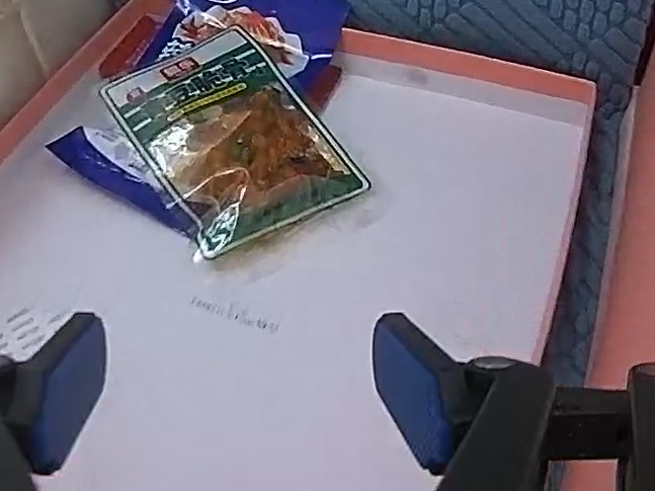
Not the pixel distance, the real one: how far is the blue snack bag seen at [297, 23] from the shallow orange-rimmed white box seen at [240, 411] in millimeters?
244 millimeters

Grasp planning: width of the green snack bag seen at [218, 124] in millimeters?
93 millimeters

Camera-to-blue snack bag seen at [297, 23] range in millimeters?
459 millimeters

